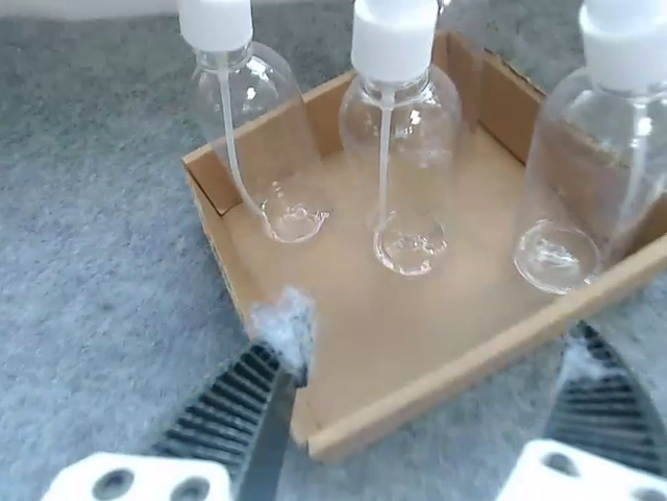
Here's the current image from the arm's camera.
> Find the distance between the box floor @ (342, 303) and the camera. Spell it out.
twenty-one centimetres
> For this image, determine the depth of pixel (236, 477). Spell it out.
eight centimetres
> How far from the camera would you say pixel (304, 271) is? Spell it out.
twenty-three centimetres
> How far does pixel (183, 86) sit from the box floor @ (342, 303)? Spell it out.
twenty-one centimetres
